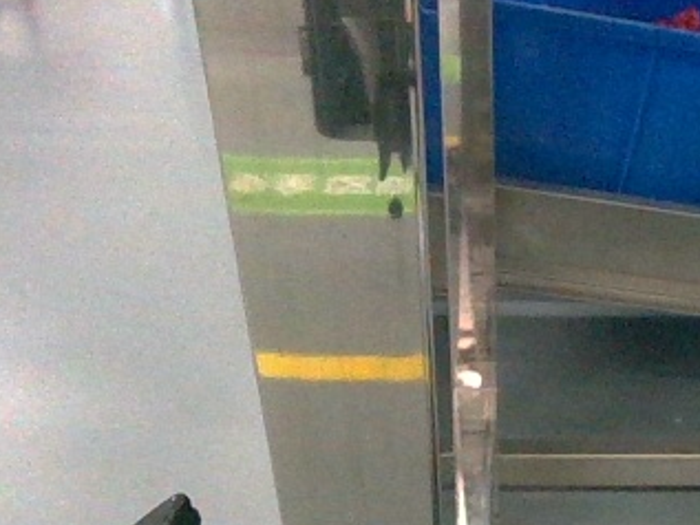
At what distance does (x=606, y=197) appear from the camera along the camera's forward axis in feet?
2.645

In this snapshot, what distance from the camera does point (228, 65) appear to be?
0.552 feet

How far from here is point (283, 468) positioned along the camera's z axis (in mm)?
198

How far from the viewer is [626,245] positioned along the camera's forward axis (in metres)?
0.810

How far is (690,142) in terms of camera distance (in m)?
0.805

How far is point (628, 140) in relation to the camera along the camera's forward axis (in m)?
0.811

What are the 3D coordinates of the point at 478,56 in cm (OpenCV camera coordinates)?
(9.5, -15.4, 67.0)

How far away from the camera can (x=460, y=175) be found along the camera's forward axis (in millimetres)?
701

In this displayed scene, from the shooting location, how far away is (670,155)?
81.4 centimetres

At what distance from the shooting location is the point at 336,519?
0.204 m

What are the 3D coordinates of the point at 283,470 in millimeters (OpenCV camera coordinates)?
(-15, 46, 198)
